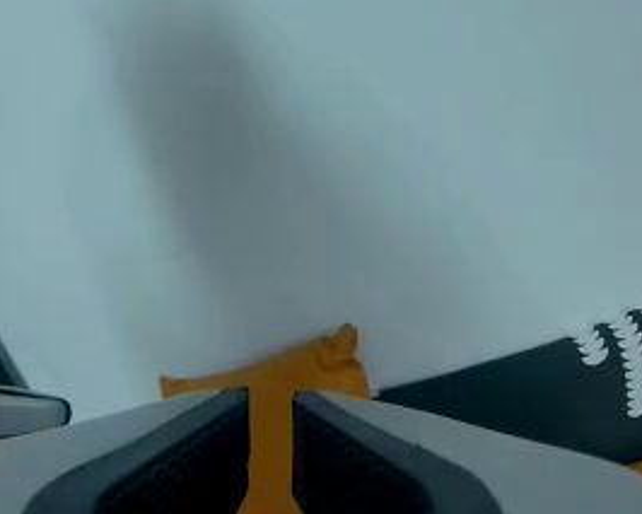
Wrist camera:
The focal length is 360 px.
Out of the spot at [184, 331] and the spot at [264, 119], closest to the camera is the spot at [264, 119].
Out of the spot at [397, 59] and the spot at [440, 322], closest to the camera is the spot at [397, 59].
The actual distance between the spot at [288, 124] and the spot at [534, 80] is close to 36.5 centimeters.
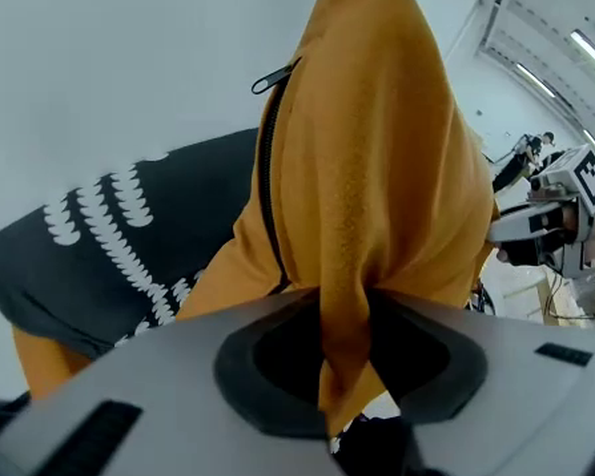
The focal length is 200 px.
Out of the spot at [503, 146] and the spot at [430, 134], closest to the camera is the spot at [430, 134].
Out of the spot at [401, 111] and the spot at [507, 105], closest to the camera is the spot at [401, 111].
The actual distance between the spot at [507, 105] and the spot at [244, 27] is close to 675.7 centimeters.
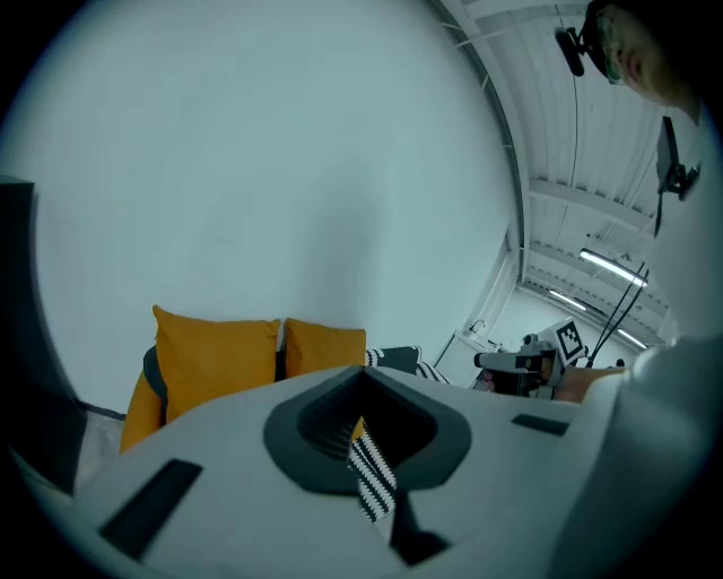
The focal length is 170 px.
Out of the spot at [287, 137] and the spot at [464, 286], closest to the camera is the spot at [287, 137].
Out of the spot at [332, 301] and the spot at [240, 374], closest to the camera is the spot at [240, 374].
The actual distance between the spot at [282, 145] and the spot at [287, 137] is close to 2.7 centimeters.
